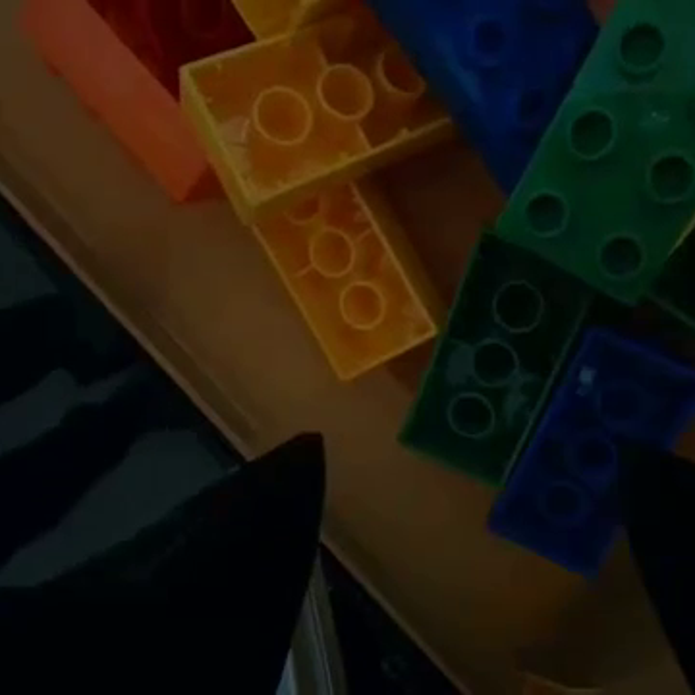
In the camera's view, shifting the gripper which way, left or right, would widen the sideways gap to the blue brick at pixel [630, 394]? Left
Would swinging the camera right bring the blue brick at pixel [630, 394] closer to the middle of the image? Yes
